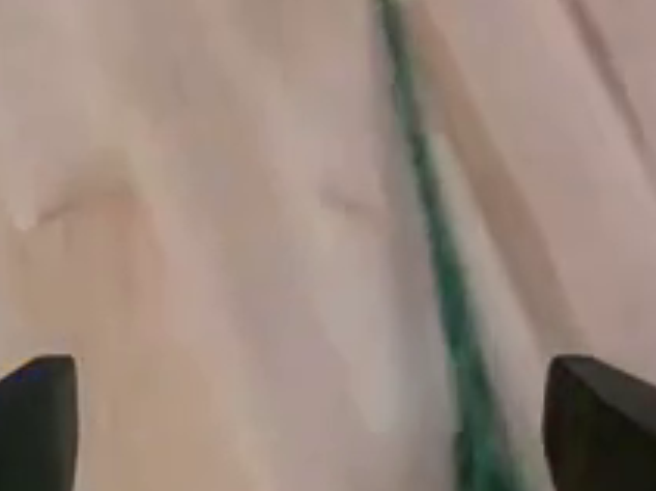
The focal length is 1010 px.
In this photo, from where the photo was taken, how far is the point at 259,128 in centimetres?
29.2

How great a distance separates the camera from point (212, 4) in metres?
0.301

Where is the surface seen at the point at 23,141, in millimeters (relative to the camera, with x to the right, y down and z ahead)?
(-96, -33, 310)

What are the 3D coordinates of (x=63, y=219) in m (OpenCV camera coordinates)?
(-0.081, -0.008, 0.303)

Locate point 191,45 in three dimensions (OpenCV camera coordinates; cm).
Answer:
(-4.2, -6.0, 30.1)

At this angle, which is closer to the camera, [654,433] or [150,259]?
[654,433]

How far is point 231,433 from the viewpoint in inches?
11.14

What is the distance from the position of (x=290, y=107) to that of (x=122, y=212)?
60 mm

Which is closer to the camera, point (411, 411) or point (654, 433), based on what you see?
point (654, 433)

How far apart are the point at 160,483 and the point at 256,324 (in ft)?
0.175

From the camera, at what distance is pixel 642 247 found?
26.4 centimetres

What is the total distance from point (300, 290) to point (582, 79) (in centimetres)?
9.5

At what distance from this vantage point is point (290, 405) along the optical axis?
0.919ft

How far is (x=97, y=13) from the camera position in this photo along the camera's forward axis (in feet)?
1.015

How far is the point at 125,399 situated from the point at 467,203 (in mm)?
113

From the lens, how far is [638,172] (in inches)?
10.51

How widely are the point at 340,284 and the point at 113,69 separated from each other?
9.8 centimetres

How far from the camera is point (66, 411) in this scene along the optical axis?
0.098m

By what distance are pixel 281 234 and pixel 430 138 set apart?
0.049 m

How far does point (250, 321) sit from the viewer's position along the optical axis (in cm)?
28.6
